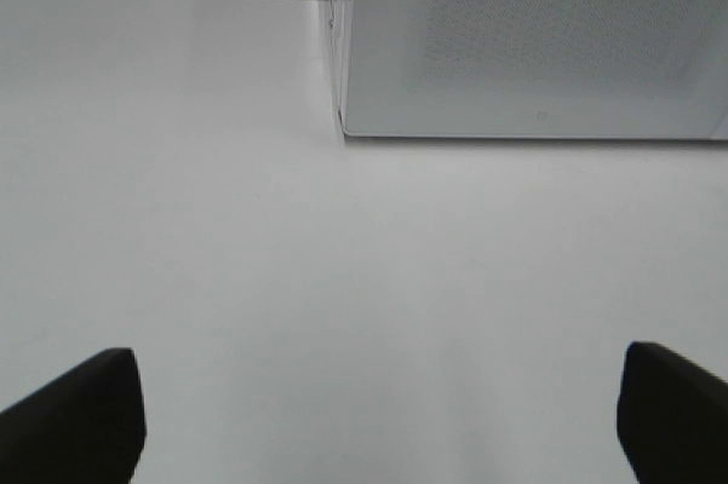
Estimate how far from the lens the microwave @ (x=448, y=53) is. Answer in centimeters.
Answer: 43.8 centimetres
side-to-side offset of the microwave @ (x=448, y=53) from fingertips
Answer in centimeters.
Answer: right: 5.1 centimetres
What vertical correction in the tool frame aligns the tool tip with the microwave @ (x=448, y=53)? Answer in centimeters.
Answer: up: 4.0 centimetres
